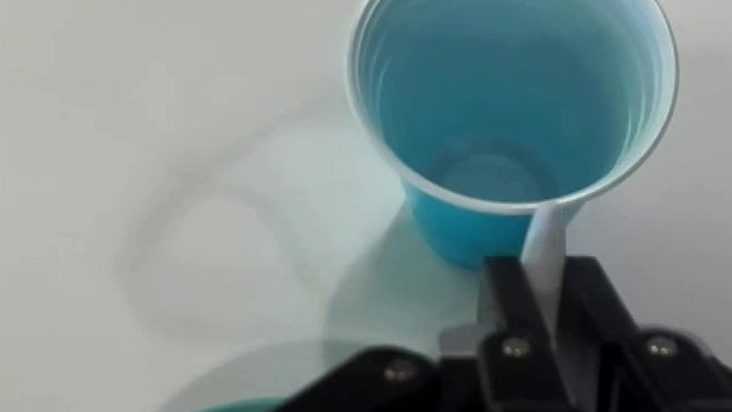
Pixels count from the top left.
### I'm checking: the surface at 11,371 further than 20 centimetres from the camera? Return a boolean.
true

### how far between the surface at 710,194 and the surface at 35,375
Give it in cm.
29.3 centimetres

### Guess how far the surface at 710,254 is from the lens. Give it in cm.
33.8 centimetres

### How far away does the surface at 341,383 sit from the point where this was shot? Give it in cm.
11.7 centimetres

